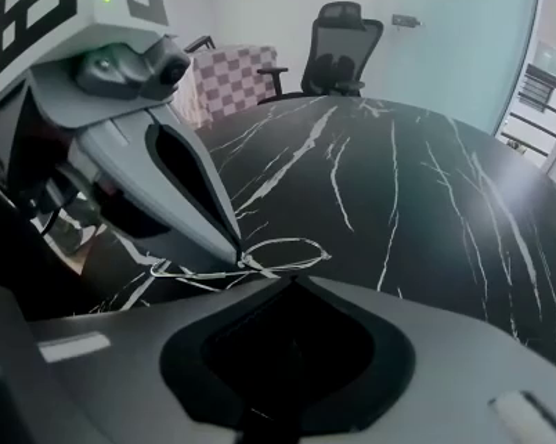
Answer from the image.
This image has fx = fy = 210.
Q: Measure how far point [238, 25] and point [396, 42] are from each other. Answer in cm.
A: Around 172.4 cm
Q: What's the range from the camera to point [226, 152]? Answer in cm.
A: Around 32.1 cm
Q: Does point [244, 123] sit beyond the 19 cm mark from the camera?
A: Yes
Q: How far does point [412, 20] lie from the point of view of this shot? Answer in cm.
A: Around 76.6 cm
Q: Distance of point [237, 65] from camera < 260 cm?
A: Yes
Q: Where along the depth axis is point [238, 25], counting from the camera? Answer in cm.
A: Around 163.1 cm
